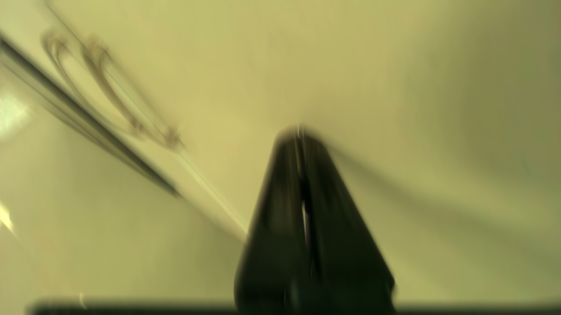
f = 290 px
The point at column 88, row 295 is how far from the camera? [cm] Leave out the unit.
91.5

